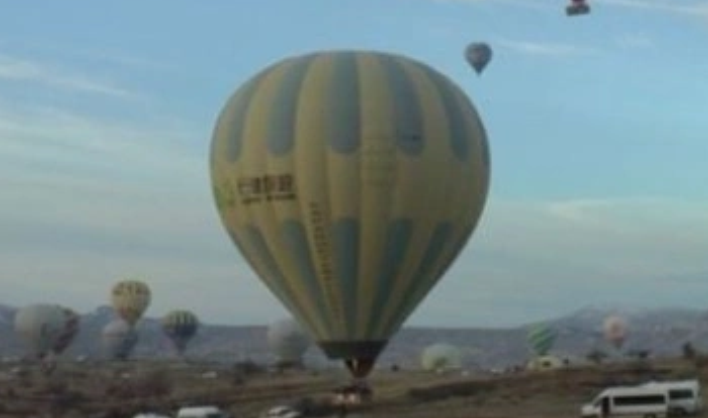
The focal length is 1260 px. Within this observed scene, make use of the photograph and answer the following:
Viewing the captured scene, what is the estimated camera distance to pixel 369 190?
54.7 meters

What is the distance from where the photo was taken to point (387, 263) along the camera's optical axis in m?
55.7

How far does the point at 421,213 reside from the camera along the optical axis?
55.8m

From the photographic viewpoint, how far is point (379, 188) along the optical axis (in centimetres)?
5474

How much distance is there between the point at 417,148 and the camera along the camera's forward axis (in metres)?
55.6

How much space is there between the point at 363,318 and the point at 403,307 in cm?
215

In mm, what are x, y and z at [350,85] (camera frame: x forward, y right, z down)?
(55980, -100, -5422)

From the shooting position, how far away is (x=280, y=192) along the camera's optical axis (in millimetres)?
55810

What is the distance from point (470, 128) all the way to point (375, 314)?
9.87 meters

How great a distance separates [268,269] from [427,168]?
29.6ft

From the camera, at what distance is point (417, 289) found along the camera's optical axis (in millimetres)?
57595

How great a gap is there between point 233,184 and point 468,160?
1070cm

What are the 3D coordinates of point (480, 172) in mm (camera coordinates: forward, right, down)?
(59149, 5951, -1721)

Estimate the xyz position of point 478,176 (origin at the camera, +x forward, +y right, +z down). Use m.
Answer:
(58.93, 5.83, -1.53)

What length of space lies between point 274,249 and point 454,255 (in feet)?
28.2

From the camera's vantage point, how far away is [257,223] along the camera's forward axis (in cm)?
5700

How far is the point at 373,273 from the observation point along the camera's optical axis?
55607mm

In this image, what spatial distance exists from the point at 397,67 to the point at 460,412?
2434 cm
